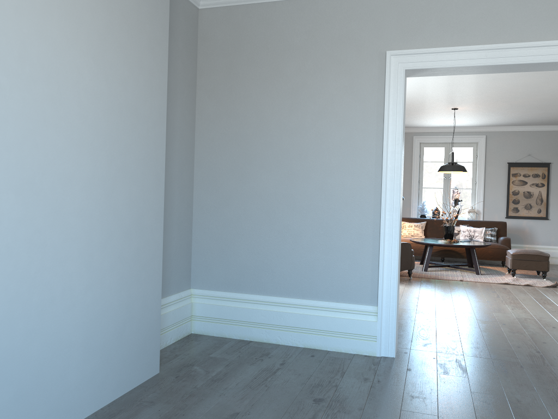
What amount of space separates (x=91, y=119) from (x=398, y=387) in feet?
7.54

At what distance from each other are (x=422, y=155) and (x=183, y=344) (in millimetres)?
8045

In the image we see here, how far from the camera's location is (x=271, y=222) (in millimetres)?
3780

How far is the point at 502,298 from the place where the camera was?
584 centimetres

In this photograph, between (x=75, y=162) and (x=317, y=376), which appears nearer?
(x=75, y=162)

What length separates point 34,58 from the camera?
202cm

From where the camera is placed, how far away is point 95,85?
239cm

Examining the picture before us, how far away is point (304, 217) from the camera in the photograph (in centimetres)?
370

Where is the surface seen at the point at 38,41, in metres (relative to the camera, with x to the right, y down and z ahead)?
(-1.01, -0.69, 2.03)

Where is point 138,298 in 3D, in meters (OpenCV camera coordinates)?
(-0.81, 0.53, 2.80)

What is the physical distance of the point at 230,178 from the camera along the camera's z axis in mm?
3884

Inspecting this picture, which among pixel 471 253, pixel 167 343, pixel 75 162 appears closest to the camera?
pixel 75 162

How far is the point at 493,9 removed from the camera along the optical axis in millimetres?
3288

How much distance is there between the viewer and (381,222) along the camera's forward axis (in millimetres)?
3482

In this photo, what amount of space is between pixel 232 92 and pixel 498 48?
6.42 feet

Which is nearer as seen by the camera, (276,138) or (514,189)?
(276,138)

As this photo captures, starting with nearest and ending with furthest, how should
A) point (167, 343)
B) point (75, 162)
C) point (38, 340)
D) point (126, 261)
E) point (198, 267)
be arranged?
1. point (38, 340)
2. point (75, 162)
3. point (126, 261)
4. point (167, 343)
5. point (198, 267)

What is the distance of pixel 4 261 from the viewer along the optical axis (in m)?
1.91

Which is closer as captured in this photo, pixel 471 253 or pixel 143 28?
pixel 143 28

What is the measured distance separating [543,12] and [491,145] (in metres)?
7.24

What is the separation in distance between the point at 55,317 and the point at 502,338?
351cm

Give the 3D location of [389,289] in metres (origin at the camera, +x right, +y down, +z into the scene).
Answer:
(0.80, 0.60, 3.49)

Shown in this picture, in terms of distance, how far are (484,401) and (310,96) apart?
2348 mm
